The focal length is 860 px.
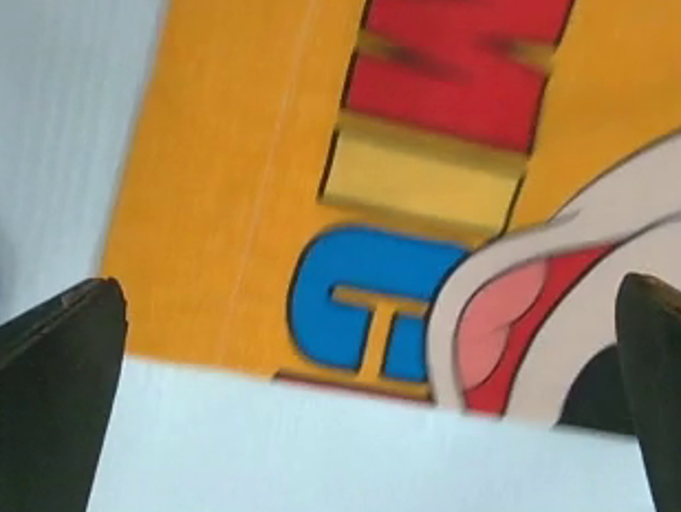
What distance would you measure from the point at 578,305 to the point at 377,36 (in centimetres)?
13.4

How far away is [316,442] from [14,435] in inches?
9.32

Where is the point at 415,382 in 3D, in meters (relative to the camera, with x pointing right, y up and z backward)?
(0.029, -0.049, -0.338)

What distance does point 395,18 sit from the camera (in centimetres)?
29.6

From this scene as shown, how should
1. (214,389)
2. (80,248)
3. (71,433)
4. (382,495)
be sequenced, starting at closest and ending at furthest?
(71,433) < (80,248) < (214,389) < (382,495)

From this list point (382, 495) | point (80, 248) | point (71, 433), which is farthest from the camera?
point (382, 495)

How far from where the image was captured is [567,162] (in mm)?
323

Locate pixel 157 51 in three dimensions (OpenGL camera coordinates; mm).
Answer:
(-61, 68, -285)

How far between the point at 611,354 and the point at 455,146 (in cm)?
11.1

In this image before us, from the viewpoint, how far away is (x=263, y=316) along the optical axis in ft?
1.05

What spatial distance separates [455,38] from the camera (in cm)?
30.2

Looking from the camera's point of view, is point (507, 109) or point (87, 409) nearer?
point (87, 409)

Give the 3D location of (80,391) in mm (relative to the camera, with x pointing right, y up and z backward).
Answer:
(-39, -20, -132)

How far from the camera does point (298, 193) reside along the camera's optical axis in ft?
1.01

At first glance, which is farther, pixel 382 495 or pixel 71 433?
pixel 382 495

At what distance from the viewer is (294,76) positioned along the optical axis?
0.969 feet

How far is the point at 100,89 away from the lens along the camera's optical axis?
0.29 metres

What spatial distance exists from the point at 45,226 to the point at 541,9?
0.19m

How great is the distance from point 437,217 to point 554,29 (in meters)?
0.08

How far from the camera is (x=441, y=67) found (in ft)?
1.00

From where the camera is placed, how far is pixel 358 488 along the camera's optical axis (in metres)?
0.35

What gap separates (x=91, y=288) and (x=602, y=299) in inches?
9.85
